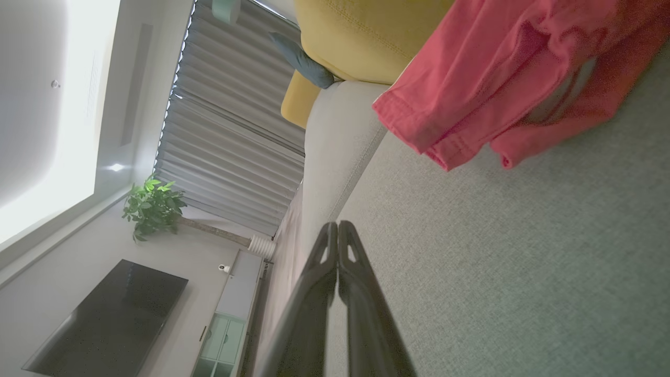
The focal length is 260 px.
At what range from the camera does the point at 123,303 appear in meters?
2.38

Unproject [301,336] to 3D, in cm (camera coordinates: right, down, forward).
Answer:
(-0.8, 2.9, 5.9)

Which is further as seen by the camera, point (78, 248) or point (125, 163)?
point (125, 163)

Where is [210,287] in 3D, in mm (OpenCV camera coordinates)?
(-1488, 932, 3063)

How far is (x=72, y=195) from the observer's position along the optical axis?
274.0cm

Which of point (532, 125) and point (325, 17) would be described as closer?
point (532, 125)

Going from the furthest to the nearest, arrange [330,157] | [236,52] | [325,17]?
[236,52] > [330,157] > [325,17]

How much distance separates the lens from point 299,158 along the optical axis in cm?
390.0

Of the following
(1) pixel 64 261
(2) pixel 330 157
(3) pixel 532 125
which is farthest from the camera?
(1) pixel 64 261

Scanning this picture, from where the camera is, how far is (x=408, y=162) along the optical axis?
30.1cm

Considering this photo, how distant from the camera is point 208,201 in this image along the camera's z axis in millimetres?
4163

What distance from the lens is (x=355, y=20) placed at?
47.0cm

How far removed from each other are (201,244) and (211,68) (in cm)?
234.9

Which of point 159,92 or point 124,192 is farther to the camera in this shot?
point 124,192

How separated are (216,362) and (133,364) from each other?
67.9 centimetres

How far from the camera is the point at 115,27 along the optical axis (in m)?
2.37

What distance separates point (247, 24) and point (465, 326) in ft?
13.08

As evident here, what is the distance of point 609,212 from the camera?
11.9 centimetres

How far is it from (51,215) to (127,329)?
1.54 m

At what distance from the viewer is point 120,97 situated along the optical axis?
9.538 feet

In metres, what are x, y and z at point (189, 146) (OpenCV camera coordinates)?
(-2.122, -0.926, 3.730)

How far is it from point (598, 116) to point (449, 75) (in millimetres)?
79

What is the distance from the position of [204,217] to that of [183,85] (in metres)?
1.91
